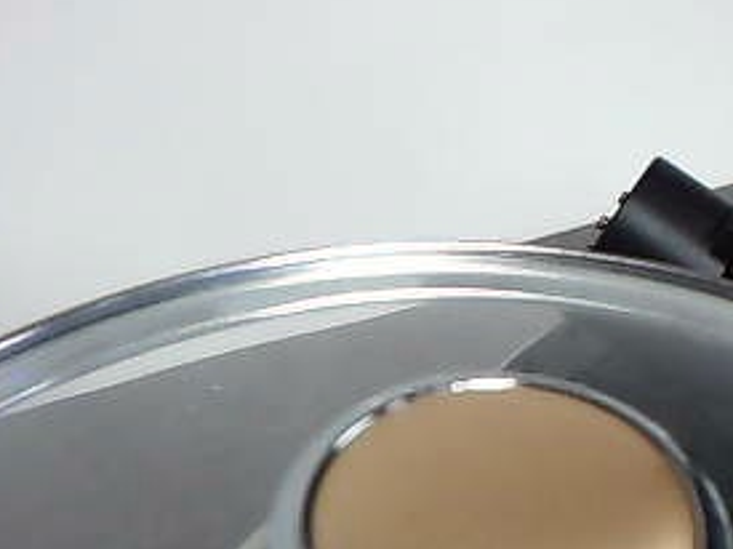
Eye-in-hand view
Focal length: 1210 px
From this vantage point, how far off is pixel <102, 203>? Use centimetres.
The estimated depth of pixel <102, 203> from the camera is 86.4 centimetres.
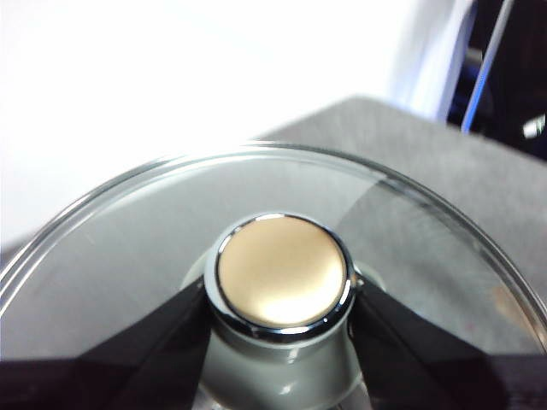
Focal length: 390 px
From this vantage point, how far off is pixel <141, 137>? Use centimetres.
The estimated depth of pixel <141, 137> from the camera is 66.0 centimetres.
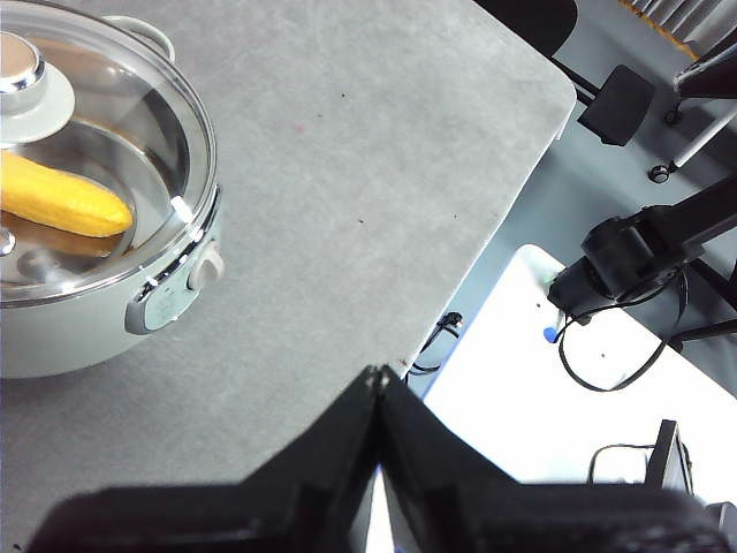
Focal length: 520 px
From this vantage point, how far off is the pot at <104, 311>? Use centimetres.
The estimated depth of the pot at <104, 311> from the camera is 32.4 centimetres.
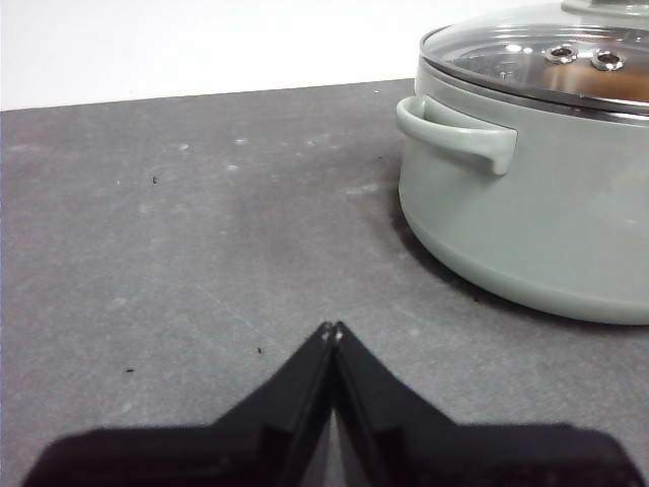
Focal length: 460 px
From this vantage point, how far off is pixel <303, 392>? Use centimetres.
The estimated depth of pixel <303, 392> from the camera is 9.0 centimetres.
